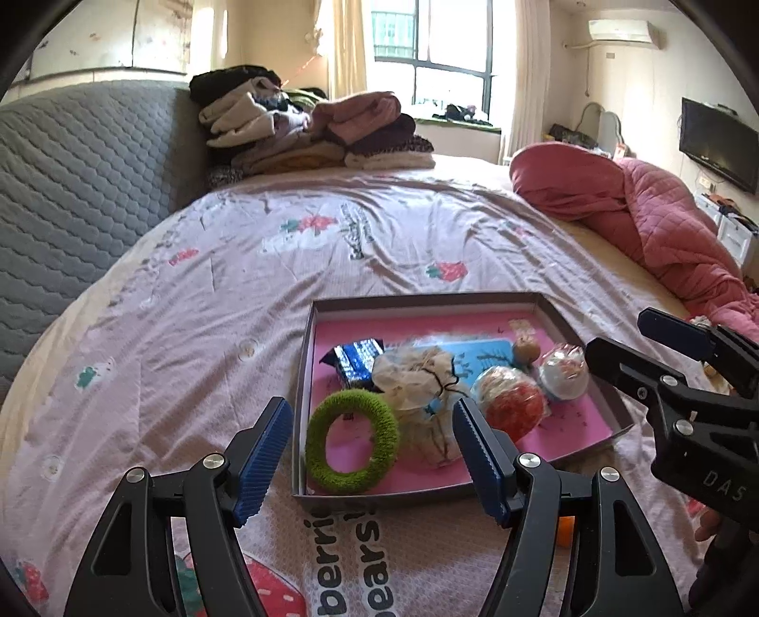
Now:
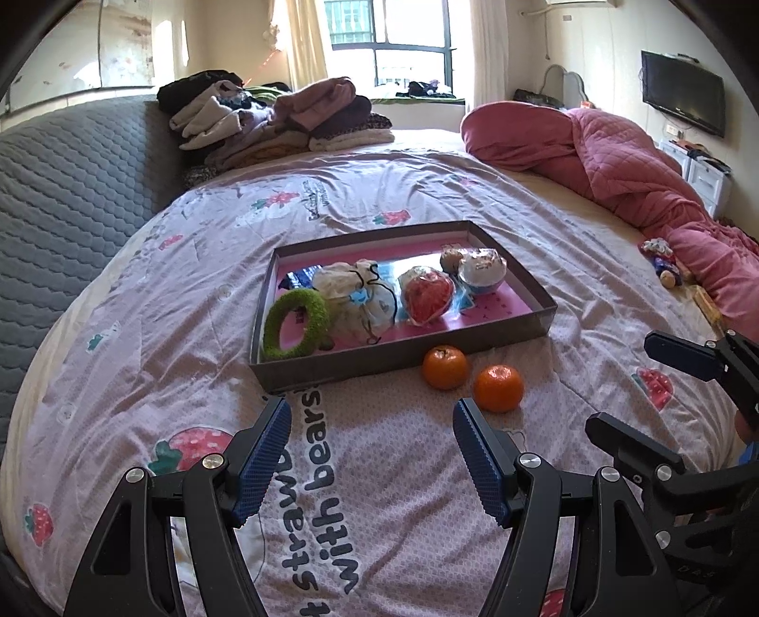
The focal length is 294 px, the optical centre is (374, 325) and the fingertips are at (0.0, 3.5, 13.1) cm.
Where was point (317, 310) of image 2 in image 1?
[388, 435]
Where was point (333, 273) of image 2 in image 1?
[405, 374]
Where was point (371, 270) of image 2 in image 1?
[450, 372]
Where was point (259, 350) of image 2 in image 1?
[301, 464]
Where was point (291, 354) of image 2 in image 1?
[350, 487]
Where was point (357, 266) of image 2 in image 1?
[434, 364]
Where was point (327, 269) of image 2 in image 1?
[393, 360]
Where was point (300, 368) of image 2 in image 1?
[357, 499]
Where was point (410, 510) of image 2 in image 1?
out of view
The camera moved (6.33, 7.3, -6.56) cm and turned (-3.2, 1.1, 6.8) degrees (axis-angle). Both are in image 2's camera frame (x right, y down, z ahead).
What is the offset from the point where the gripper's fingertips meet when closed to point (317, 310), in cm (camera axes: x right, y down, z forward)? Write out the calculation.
In image 1: (388, 435)
Lens distortion: small
With the camera's turn undone = (388, 435) rotated by (3.2, -1.1, -6.8) degrees = (394, 415)
Disparity in y = 415 - 310 = 105 px
Pixels from centre = 415 - 325 = 90 px
Depth = (focal length * move down - pixels from centre * move ahead) / disparity = (294 * 7.3 - 90 * (-6.56)) / 105 = (2146.2 - (-590.4)) / 105 = 2736.6 / 105 = 26.1 cm
Right of the camera = (x - centre x) * depth / focal length = (317 - 374) * 26.1 / 294 = -5.1 cm
Down from the camera = (y - centre y) * depth / focal length = (310 - 325) * 26.1 / 294 = -1.3 cm
Offset = (right, down, depth) - fingertips = (-5.1, -1.3, 26.1) - (0.0, 3.5, 13.1) = (-5.1, -4.8, 13.0) cm
Between the fingers? no
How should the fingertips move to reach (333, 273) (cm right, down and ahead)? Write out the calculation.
In image 1: (405, 374)
Lens distortion: small
With the camera's turn undone = (405, 374) rotated by (3.2, -1.1, -6.8) degrees = (404, 354)
Disparity in y = 354 - 273 = 81 px
Pixels from centre = 354 - 325 = 29 px
Depth = (focal length * move down - pixels from centre * move ahead) / disparity = (294 * 7.3 - 29 * (-6.56)) / 81 = (2146.2 - (-190.24)) / 81 = 2336.44 / 81 = 28.8 cm
Right of the camera ≈ -4.2 cm
Down from the camera ≈ -5.2 cm
Offset = (right, down, depth) - fingertips = (-4.2, -5.2, 28.8) - (0.0, 3.5, 13.1) = (-4.2, -8.7, 15.7) cm
Between the fingers? no
